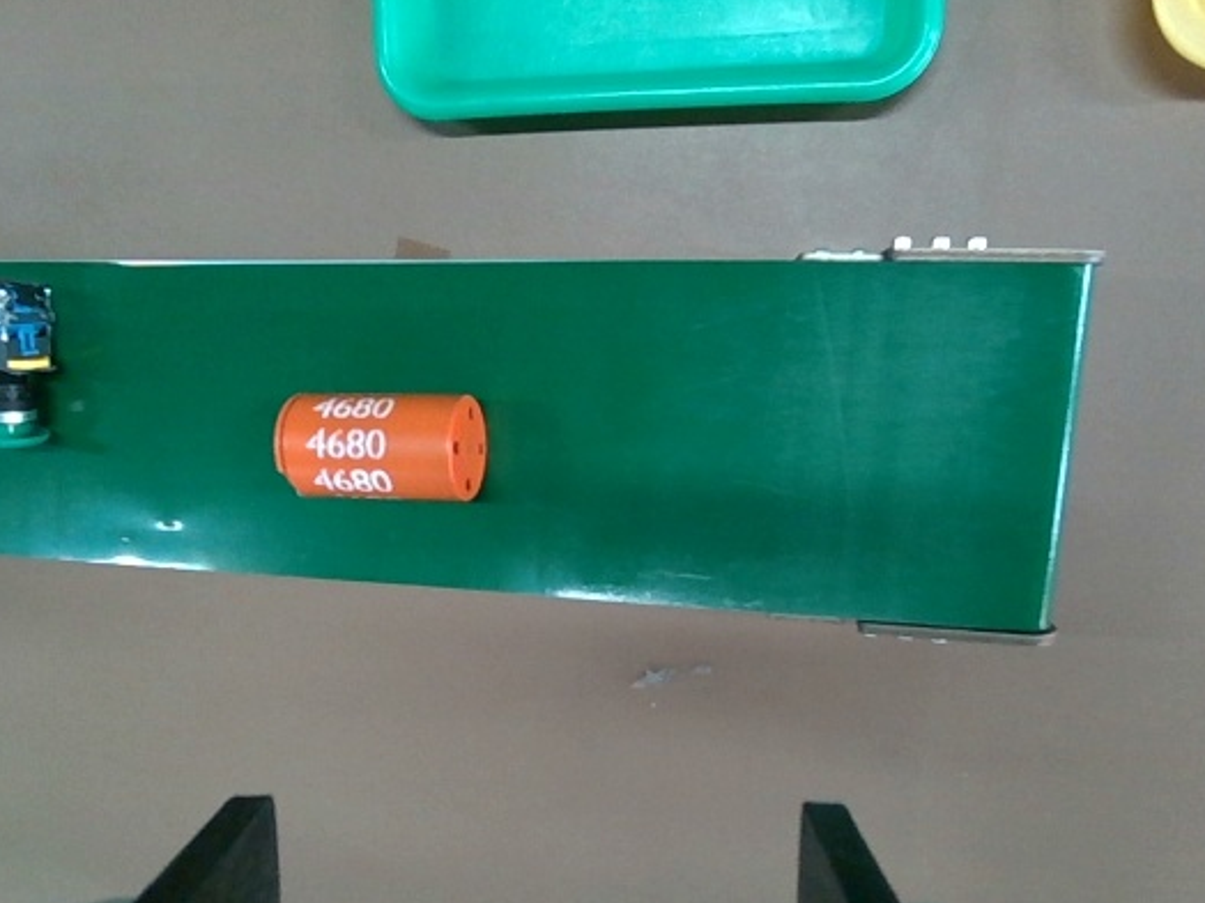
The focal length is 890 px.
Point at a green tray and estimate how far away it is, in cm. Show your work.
Position in the image: (486, 28)
Opposite edges: (375, 33), (939, 33)
Size in the image = 939 - 375 = 564 px
Actual size ~ 25.1 cm
Distance from the camera = focal length * actual size / size in the image = 890 * 25.1 / 564 = 39.6 cm
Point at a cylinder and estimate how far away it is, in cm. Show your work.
Position in the image: (348, 442)
Opposite edges: (274, 446), (486, 446)
Size in the image = 486 - 274 = 212 px
Actual size ~ 9.0 cm
Distance from the camera = focal length * actual size / size in the image = 890 * 9.0 / 212 = 37.8 cm
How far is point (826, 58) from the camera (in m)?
0.398
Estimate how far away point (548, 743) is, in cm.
50.5
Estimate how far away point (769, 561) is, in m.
0.384
